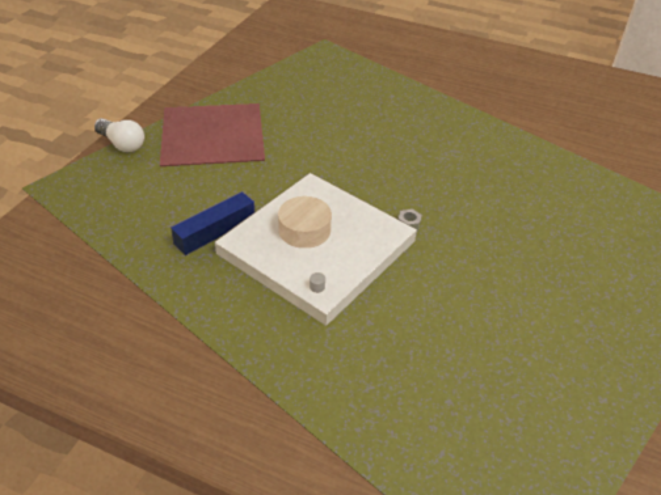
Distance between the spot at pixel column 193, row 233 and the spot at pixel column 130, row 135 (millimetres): 156
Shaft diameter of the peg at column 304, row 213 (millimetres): 46
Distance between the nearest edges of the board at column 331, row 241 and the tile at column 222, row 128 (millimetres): 58
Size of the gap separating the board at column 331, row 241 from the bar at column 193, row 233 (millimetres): 6
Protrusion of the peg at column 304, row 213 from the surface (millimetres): 20
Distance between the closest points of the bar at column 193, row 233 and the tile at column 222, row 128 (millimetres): 71
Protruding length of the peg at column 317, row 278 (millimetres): 11
